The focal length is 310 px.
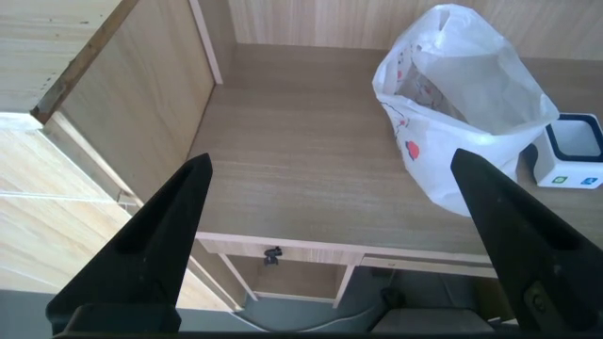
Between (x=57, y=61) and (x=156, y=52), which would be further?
(x=156, y=52)

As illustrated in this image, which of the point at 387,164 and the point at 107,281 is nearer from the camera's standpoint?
the point at 107,281

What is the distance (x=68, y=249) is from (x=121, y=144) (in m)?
0.309

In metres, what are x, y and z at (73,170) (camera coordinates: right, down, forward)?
(-0.230, -0.007, 0.320)

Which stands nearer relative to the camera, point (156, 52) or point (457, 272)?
point (156, 52)

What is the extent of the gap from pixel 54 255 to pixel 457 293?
113.3 cm

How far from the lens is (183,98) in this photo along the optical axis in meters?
0.505

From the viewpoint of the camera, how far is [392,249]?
1.473ft

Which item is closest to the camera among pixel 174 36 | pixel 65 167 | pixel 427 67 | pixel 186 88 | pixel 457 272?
pixel 65 167

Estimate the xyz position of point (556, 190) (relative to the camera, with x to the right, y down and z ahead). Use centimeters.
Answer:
(41.4, 2.0, 50.1)

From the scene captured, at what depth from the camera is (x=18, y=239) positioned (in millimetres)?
523

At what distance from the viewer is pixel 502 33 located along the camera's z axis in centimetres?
63.1

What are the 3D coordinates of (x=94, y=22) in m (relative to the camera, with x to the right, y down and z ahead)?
(-0.209, -0.160, 0.319)

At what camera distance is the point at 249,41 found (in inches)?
27.79

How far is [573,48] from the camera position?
0.647 m

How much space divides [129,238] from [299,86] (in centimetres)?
58.7

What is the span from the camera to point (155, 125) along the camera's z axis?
42.9 cm

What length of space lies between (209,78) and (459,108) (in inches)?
18.24

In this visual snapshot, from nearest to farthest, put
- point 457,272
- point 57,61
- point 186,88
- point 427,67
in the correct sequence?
1. point 57,61
2. point 186,88
3. point 457,272
4. point 427,67

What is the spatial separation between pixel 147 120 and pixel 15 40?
0.142m

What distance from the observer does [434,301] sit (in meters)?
1.059

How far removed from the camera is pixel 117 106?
348 mm

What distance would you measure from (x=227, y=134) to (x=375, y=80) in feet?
0.882
